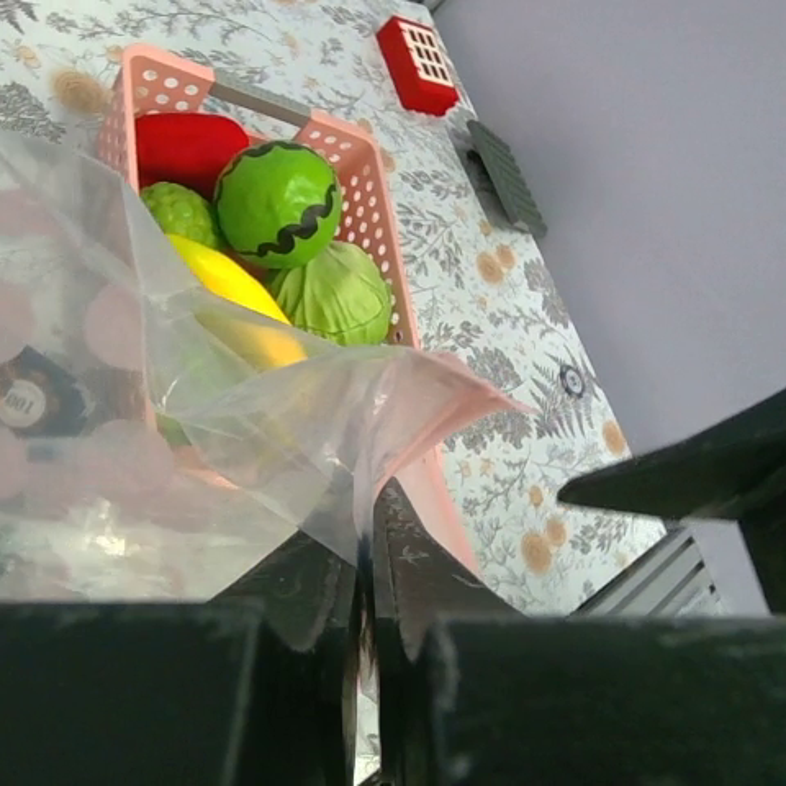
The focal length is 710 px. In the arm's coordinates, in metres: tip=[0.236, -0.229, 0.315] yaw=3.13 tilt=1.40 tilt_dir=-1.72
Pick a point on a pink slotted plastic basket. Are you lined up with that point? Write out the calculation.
Pink slotted plastic basket: at (162, 82)
Going straight down, the gripper lands at: (11, 650)
Error right in the picture ≈ -0.001 m
Error up in the picture ≈ 0.357 m
Picture right, in the arm's axes = (cos(yaw), sin(yaw)) = (cos(3.13), sin(3.13)) = (-1.000, 0.012)
Picture up, in the arm's axes = (-sin(yaw), cos(yaw)) = (-0.012, -1.000)
Move = error right × picture right + error up × picture up = -0.001 × (-1.000, 0.012) + 0.357 × (-0.012, -1.000) = (-0.003, -0.357) m
Target = tip + move = (0.236, -0.229) + (-0.003, -0.357) = (0.233, -0.586) m
Length of the move = √((-0.003)² + (-0.357)²) = 0.357 m
Lined up (within 0.02 m)? 0.357 ≥ 0.02, so no
